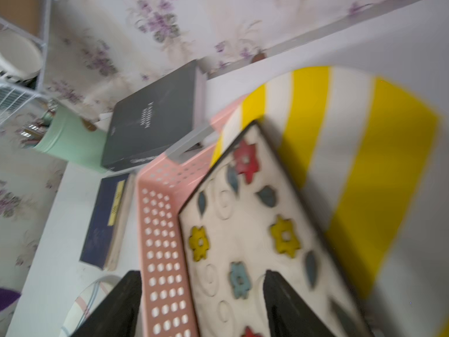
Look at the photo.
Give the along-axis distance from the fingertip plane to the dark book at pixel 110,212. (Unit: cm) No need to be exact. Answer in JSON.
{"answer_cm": 29}
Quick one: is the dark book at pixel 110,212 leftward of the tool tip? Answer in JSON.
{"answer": true}
